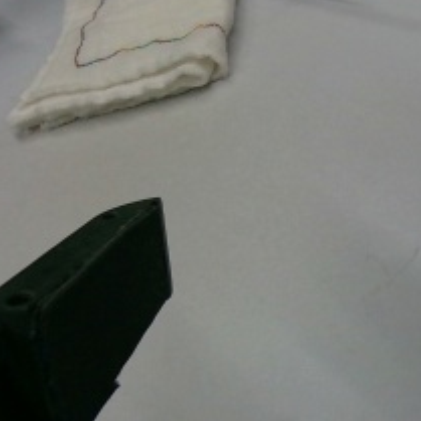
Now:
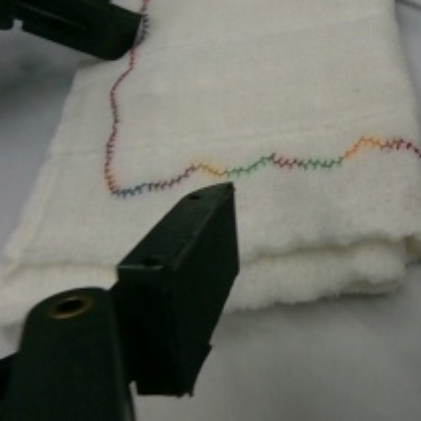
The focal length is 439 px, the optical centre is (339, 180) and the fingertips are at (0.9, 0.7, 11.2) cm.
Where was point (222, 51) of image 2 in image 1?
[141, 3]
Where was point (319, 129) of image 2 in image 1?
[179, 26]
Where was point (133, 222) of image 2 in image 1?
[87, 76]
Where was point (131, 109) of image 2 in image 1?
[91, 32]
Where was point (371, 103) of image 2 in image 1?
[205, 13]
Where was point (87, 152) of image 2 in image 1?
[67, 54]
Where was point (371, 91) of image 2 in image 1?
[207, 9]
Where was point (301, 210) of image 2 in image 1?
[164, 55]
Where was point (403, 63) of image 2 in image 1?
out of view
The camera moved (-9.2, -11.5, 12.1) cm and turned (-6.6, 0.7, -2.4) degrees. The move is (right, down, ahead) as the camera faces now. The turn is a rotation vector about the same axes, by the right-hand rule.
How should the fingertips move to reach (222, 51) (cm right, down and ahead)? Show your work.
Same point in image 1: (141, 3)
Lens distortion: small
Without the rotation = (141, 3) rotated by (6.6, -0.7, 2.4) degrees = (132, -69)
Disparity in y = -69 - 51 = -120 px
Pixels from centre = -69 - 180 = -249 px
Depth = (focal length · move down - pixels from centre · move ahead) / disparity = (439 · (-11.5) - (-249) · 12.1) / (-120) = (-5048.5 - (-3012.9)) / (-120) = -2035.6 / (-120) = 17.0 cm
Right of the camera = (x - centre x) · depth / focal length = (222 - 339) · 17.0 / 439 = -4.5 cm
Down from the camera = (y - centre y) · depth / focal length = (51 - 180) · 17.0 / 439 = -5.0 cm
Offset = (right, down, depth) - fingertips = (-4.5, -5.0, 17.0) - (0.9, 0.7, 11.2) = (-5.4, -5.7, 5.8) cm
Would the fingertips close on that exact spot? no
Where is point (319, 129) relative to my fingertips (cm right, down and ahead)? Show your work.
Same point in image 1: (179, 26)
Lens distortion: small
Without the rotation = (179, 26) rotated by (6.6, -0.7, 2.4) degrees = (173, -42)
Disparity in y = -42 - 129 = -171 px
Pixels from centre = -42 - 180 = -222 px
Depth = (focal length · move down - pixels from centre · move ahead) / disparity = (439 · (-11.5) - (-222) · 12.1) / (-171) = (-5048.5 - (-2686.2)) / (-171) = -2362.3 / (-171) = 13.8 cm
Right of the camera = (x - centre x) · depth / focal length = (319 - 339) · 13.8 / 439 = -0.6 cm
Down from the camera = (y - centre y) · depth / focal length = (129 - 180) · 13.8 / 439 = -1.6 cm
Offset = (right, down, depth) - fingertips = (-0.6, -1.6, 13.8) - (0.9, 0.7, 11.2) = (-1.5, -2.3, 2.6) cm
Would the fingertips close on that exact spot? no
